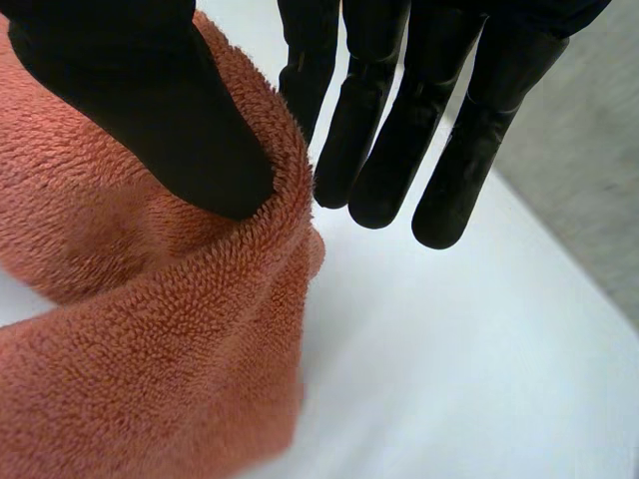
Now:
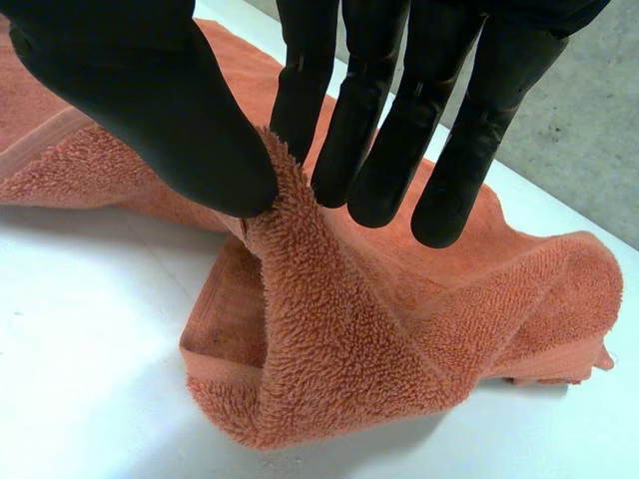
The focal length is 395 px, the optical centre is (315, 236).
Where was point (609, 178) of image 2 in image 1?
[530, 153]
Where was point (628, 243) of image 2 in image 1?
[531, 211]
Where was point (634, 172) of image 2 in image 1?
[549, 152]
